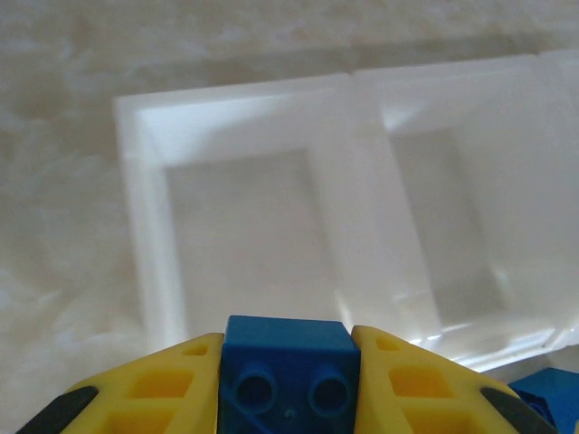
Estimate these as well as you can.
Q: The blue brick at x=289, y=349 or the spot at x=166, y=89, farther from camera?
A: spot at x=166, y=89
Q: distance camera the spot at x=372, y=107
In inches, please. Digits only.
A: 7.4
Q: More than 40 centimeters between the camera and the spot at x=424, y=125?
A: No
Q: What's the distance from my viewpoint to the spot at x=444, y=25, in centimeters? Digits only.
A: 30.8
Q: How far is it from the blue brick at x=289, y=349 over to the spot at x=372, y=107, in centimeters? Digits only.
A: 15.1
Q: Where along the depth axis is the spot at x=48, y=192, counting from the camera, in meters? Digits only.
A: 0.228
